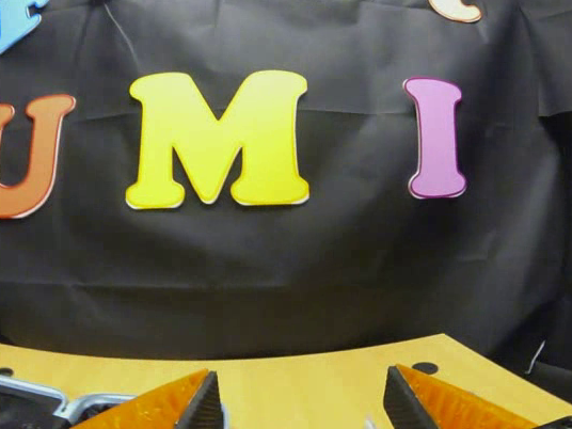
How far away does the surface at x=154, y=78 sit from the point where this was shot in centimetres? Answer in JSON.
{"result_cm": 59.3}
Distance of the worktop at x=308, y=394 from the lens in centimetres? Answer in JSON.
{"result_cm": 49.3}
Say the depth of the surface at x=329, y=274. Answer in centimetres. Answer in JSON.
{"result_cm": 65.6}
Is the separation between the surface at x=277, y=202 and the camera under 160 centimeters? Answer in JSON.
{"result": true}
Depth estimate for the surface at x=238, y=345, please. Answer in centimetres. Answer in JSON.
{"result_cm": 63.4}
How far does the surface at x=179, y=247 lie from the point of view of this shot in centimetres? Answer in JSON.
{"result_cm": 61.0}
